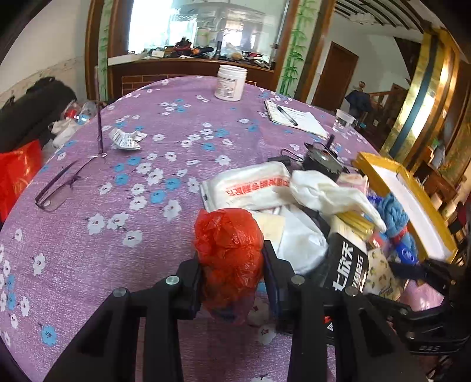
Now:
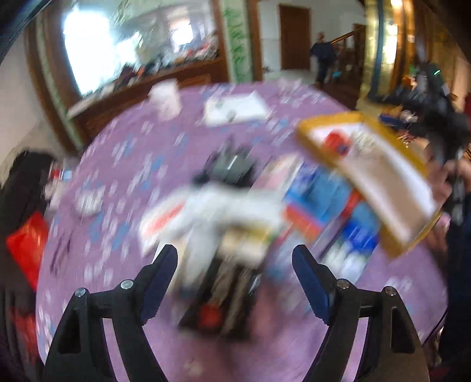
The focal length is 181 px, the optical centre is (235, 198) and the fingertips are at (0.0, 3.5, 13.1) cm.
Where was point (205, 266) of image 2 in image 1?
[318, 246]
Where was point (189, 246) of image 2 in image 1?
[288, 224]
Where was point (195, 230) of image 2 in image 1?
[290, 209]
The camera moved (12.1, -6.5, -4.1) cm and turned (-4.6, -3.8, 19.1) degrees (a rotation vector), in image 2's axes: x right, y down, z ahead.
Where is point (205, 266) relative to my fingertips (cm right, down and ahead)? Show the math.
In image 1: (318, 246)
Lens distortion: large, but it mostly cancels out here
With the camera's turn undone = (318, 246) rotated by (4.6, 3.8, -19.1) degrees = (341, 200)
Disparity in x = 341 - 205 = 136 px
Pixels from centre = 341 - 235 = 106 px
Depth = (focal length × move right - pixels from centre × move ahead) / disparity = (181 × 12.1 - 106 × (-4.1)) / 136 = (2190.1 - (-434.6)) / 136 = 2624.7 / 136 = 19.3 cm
Right of the camera ≈ -3.4 cm
Down from the camera ≈ 7.8 cm
From the fingertips = (right, down, depth) - fingertips = (-3.4, 7.8, 19.3) - (0.0, 3.5, 13.1) = (-3.4, 4.3, 6.2) cm
Between the fingers? no
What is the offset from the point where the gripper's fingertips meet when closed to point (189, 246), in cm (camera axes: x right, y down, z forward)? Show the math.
In image 1: (288, 224)
Lens distortion: small
With the camera's turn undone = (288, 224) rotated by (4.6, 3.8, -19.1) degrees = (304, 189)
Disparity in x = 304 - 189 = 115 px
Pixels from centre = 304 - 235 = 69 px
Depth = (focal length × move right - pixels from centre × move ahead) / disparity = (181 × 12.1 - 69 × (-4.1)) / 115 = (2190.1 - (-282.9)) / 115 = 2473 / 115 = 21.5 cm
Right of the camera ≈ -5.7 cm
Down from the camera ≈ 6.1 cm
From the fingertips = (right, down, depth) - fingertips = (-5.7, 6.1, 21.5) - (0.0, 3.5, 13.1) = (-5.7, 2.6, 8.4) cm
Between the fingers? no
